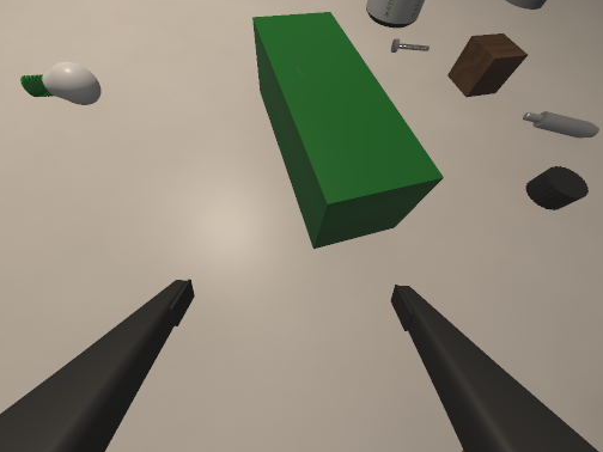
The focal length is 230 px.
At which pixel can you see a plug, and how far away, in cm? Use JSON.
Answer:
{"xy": [562, 124], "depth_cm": 16.7}

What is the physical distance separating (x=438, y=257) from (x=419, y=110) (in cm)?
11.8

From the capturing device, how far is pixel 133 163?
0.139 metres

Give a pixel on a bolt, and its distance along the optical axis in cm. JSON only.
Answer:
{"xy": [407, 47], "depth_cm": 20.6}

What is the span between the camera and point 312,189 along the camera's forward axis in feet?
0.314

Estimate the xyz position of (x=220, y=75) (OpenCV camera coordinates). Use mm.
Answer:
(-63, -116, 180)

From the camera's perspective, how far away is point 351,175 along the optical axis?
88 mm

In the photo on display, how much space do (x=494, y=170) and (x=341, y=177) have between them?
13.4 cm

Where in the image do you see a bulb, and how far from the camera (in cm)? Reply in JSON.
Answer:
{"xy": [65, 84], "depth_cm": 13.9}

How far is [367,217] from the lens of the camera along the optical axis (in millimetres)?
104

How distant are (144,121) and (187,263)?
0.354 ft

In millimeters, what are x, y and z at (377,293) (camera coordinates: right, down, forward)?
(37, 33, 114)

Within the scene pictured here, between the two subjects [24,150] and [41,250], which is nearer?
[41,250]

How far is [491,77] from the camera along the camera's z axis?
17.6cm

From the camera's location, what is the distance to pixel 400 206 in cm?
10.4

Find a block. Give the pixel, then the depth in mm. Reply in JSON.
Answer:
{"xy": [337, 130], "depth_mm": 98}

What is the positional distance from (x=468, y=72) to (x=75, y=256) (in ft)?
0.931

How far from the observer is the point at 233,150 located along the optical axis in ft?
0.486

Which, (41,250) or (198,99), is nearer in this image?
(41,250)

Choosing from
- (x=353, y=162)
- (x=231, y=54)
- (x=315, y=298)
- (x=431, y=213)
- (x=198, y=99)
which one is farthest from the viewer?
(x=231, y=54)

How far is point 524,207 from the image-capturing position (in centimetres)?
14.3

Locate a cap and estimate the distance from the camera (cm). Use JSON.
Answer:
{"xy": [556, 188], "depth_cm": 13.3}
